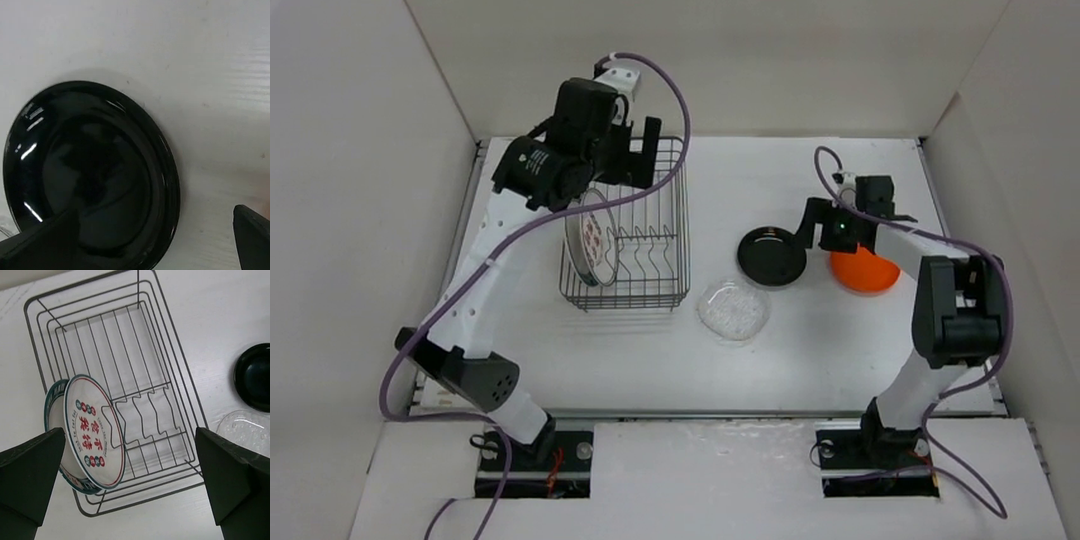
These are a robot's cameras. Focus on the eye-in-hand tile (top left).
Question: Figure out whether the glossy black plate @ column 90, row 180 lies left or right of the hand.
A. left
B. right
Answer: A

